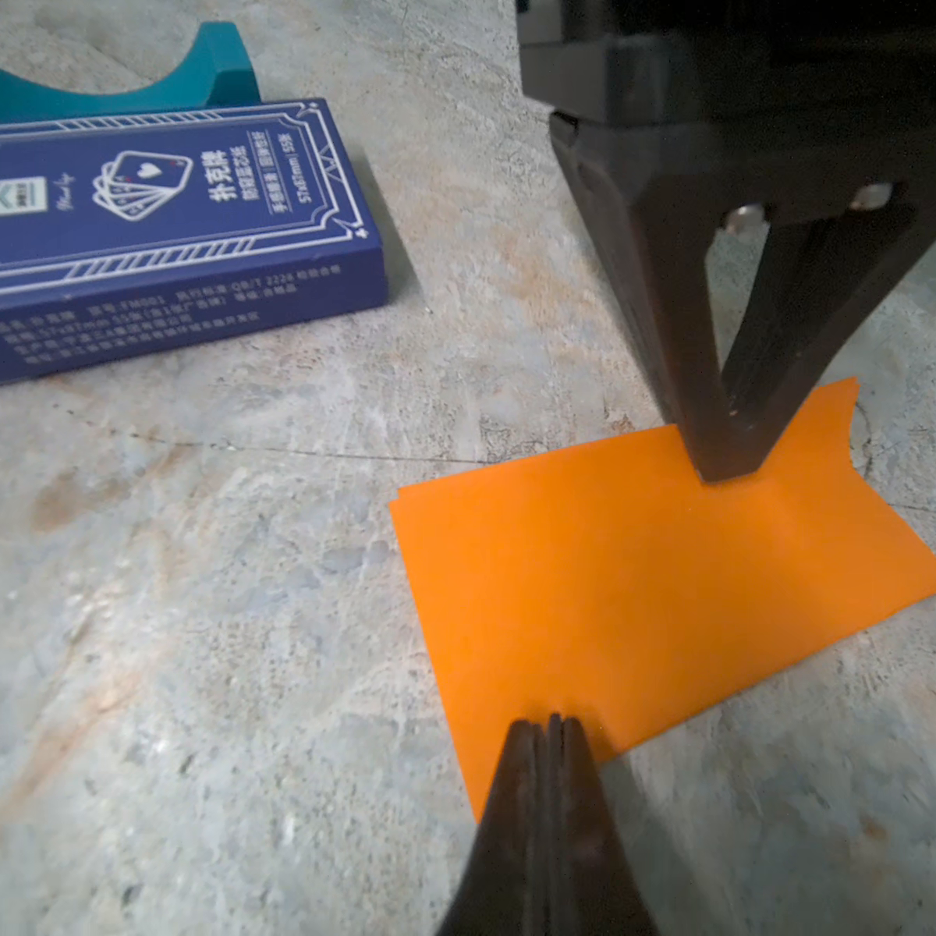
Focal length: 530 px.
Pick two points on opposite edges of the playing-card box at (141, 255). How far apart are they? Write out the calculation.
Real size ~ 6.0 cm
Opposite edges: (130, 116), (149, 351)
Size in the image = sqrt((149 - 130)**2 + (351 - 116)**2) = 236 px
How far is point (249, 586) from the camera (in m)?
0.106
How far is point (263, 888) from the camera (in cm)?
8.4
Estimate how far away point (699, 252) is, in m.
0.081
